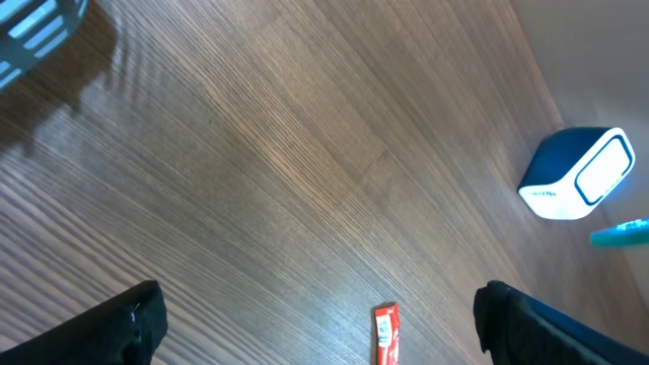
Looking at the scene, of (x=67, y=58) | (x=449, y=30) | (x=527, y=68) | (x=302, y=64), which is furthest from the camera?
(x=527, y=68)

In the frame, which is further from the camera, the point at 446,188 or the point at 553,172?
the point at 553,172

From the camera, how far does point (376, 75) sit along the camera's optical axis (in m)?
0.339

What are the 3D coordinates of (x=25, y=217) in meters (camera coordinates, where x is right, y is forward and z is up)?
(-0.195, 0.213, -0.022)

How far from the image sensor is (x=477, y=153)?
0.422m

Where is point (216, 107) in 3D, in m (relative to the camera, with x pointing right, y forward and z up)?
(-0.088, 0.265, 0.061)

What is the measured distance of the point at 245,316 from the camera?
0.949 ft

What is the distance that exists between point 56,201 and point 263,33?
0.652 feet

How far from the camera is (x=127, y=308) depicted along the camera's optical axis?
0.078 m

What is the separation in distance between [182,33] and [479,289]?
45.2 cm

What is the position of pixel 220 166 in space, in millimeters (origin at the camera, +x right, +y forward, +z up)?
(-86, 270, 14)

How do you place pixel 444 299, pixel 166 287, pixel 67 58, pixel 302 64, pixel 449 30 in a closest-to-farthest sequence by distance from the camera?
pixel 67 58 < pixel 166 287 < pixel 302 64 < pixel 449 30 < pixel 444 299

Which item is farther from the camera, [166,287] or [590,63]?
[590,63]

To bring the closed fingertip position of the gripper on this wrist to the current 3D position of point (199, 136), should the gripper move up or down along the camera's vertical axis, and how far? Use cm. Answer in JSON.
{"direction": "up", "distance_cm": 7.1}

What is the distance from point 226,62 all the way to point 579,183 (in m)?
0.449

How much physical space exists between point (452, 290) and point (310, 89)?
0.306 metres

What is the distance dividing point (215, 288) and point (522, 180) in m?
0.433

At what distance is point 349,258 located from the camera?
0.338 metres

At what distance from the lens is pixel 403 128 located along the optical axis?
360 millimetres

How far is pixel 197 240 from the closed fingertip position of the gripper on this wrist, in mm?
198

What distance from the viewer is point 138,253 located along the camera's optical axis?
24.5 centimetres

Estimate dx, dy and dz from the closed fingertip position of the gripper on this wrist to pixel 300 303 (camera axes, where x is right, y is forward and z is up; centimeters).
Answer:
(-2.3, 21.9, -8.1)

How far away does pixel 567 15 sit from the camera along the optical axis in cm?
40.2

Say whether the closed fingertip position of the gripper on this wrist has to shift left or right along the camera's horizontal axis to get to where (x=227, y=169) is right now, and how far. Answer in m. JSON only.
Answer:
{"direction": "left", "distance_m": 0.080}

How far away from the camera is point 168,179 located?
0.826ft

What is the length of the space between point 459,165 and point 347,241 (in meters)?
0.181
